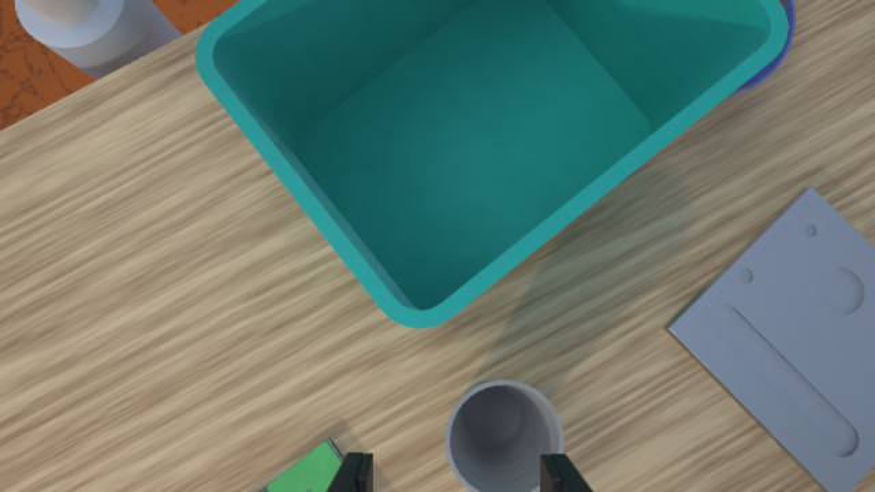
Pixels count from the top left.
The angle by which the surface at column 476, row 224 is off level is 0 deg.
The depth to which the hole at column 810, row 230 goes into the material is 0.003 m.
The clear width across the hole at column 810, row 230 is 0.010 m.
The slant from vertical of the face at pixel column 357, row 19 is 0 deg.
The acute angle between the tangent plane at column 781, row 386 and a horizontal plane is 1 deg.
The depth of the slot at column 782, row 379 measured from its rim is 0.004 m.
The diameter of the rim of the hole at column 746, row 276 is 0.011 m.
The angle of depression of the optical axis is 84 deg.
